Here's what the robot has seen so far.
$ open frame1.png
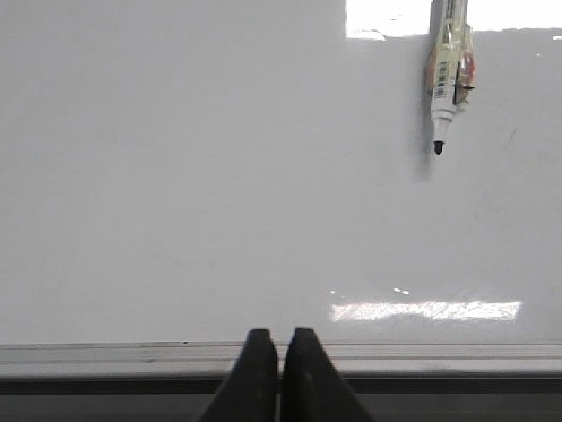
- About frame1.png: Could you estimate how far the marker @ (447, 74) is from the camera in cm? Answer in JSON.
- {"answer_cm": 33.9}
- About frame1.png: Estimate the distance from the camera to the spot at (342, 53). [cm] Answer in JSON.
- {"answer_cm": 37.0}
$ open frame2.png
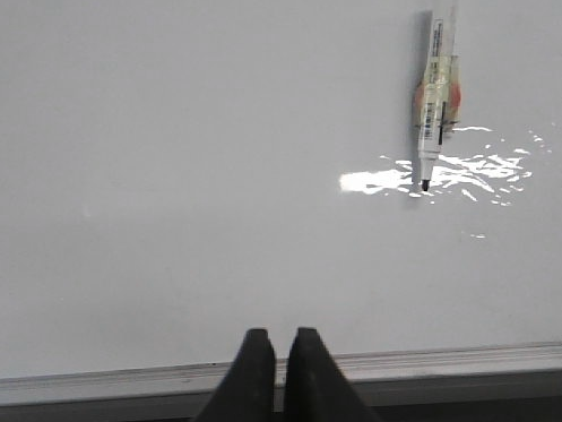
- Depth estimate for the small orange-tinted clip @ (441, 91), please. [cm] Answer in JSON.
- {"answer_cm": 35.5}
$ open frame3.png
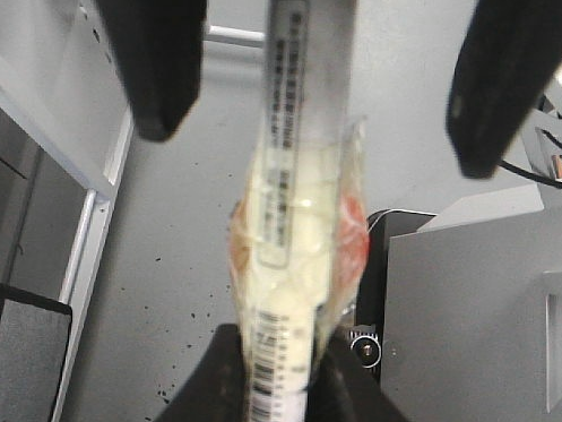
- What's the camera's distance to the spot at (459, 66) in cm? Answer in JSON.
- {"answer_cm": 9.0}
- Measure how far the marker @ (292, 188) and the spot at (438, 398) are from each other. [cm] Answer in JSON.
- {"answer_cm": 65.6}
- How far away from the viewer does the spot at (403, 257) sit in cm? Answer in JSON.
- {"answer_cm": 84.7}
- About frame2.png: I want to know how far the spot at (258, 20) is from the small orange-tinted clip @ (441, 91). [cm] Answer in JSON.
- {"answer_cm": 13.3}
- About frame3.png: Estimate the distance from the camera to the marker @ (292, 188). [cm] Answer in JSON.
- {"answer_cm": 8.8}
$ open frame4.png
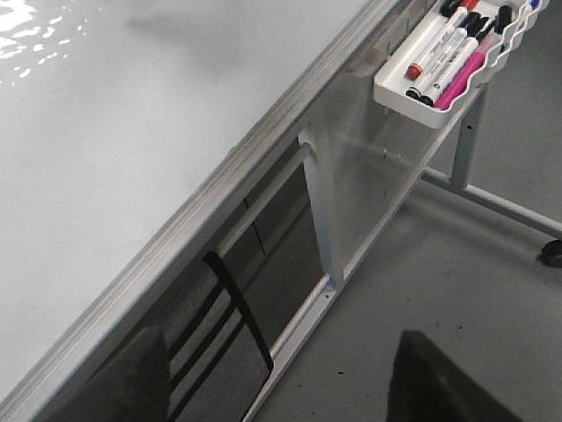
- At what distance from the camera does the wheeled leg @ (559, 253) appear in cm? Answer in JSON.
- {"answer_cm": 115.3}
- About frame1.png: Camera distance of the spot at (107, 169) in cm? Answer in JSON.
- {"answer_cm": 35.3}
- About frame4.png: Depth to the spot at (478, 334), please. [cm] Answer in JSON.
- {"answer_cm": 111.8}
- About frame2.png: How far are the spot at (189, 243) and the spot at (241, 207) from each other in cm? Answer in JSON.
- {"answer_cm": 4.4}
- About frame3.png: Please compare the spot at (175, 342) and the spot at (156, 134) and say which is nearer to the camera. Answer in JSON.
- {"answer": "spot at (156, 134)"}
